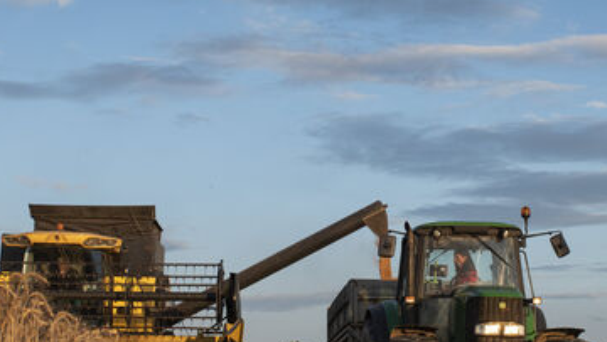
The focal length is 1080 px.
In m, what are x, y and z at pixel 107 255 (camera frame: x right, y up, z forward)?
(-3.74, -1.61, 20.72)

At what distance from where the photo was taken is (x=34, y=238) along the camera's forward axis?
19534 mm

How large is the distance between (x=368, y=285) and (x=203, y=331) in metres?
4.25

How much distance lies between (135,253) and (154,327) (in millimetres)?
3898

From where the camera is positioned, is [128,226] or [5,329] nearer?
[5,329]

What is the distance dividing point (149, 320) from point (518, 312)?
31.5 ft

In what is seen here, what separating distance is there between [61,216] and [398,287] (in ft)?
38.9

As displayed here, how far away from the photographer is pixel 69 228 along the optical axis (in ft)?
73.3

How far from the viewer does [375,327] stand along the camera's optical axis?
1285 cm

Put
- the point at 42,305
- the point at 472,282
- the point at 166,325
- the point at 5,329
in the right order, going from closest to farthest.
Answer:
the point at 5,329
the point at 42,305
the point at 472,282
the point at 166,325

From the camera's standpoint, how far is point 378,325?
41.8 ft

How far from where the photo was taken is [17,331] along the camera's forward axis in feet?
26.4

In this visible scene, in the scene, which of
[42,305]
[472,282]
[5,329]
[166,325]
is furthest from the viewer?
[166,325]

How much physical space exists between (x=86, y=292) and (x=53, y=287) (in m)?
0.82

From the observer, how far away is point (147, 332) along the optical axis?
19.0 meters

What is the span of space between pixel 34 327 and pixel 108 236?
12.7 metres

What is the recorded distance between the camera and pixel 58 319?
9.68 m

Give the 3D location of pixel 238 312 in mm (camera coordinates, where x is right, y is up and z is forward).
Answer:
(-1219, -2669, 20337)

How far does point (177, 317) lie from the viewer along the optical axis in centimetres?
1910

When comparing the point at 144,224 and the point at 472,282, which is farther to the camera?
the point at 144,224

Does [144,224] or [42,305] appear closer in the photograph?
[42,305]

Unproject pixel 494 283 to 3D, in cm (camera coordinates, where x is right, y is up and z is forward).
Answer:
(214, -126, 1200)

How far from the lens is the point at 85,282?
1929 centimetres
